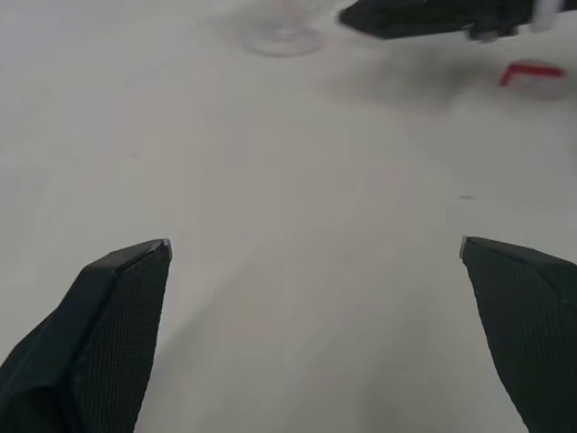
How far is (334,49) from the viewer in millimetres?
325

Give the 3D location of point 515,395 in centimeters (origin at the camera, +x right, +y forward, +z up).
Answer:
(4.3, 8.1, -3.4)

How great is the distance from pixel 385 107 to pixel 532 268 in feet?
0.693

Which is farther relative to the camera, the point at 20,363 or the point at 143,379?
the point at 143,379

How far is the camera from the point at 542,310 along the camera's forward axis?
73 millimetres

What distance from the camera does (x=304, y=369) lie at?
0.135 metres

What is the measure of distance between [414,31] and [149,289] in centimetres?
21.8

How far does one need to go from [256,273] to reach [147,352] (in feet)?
0.284

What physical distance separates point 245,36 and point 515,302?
31.2 cm

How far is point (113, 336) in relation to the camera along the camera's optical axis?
0.068 m

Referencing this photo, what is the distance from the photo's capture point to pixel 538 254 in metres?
0.082

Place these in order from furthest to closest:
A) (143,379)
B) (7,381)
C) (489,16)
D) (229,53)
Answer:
(229,53), (489,16), (143,379), (7,381)

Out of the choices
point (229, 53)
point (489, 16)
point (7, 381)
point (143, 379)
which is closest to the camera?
point (7, 381)

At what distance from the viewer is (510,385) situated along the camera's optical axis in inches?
3.28

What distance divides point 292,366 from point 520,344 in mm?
74

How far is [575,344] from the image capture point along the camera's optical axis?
0.065 metres

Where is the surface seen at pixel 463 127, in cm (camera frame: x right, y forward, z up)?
(10.3, 25.7, 5.3)

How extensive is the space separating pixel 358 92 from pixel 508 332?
0.224 meters

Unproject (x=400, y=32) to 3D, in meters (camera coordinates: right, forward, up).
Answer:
(0.063, 0.244, 0.104)

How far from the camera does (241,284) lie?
165 millimetres

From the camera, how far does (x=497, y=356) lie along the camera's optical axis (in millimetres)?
89

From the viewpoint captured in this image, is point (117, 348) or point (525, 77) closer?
point (117, 348)

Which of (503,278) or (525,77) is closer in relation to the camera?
(503,278)
